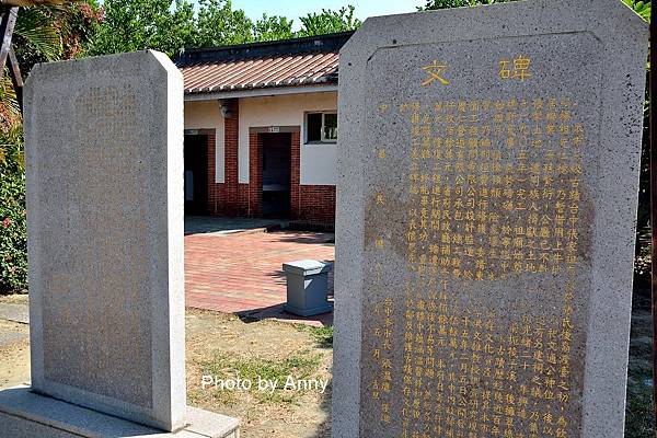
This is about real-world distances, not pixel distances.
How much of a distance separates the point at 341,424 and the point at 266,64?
45.6 feet

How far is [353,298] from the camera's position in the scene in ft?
8.95

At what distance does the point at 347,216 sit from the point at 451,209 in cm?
49

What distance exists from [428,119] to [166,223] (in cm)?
149

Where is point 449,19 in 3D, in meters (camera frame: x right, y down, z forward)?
(0.50, -0.83, 2.46)

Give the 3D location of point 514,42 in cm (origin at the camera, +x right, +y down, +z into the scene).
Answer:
(73, -70, 235)

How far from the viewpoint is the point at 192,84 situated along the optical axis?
15.5 meters

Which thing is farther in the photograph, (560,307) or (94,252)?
(94,252)

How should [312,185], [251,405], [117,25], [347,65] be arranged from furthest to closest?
[117,25], [312,185], [251,405], [347,65]

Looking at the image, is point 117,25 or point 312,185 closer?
point 312,185

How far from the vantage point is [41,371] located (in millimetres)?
3799

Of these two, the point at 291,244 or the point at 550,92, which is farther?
the point at 291,244

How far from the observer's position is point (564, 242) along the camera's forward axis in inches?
90.9

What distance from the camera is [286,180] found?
17.5 meters

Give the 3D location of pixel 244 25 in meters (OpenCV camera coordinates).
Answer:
(-5.42, -12.50, 38.53)

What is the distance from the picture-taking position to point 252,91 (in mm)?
13680

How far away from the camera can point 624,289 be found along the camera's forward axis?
224 centimetres

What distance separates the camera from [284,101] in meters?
14.4

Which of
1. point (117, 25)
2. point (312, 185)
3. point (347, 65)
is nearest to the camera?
point (347, 65)

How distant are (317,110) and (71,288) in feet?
35.2

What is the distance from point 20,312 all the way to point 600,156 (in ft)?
20.1

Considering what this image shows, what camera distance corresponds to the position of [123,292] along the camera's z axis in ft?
11.1

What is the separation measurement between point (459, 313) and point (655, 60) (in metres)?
1.19
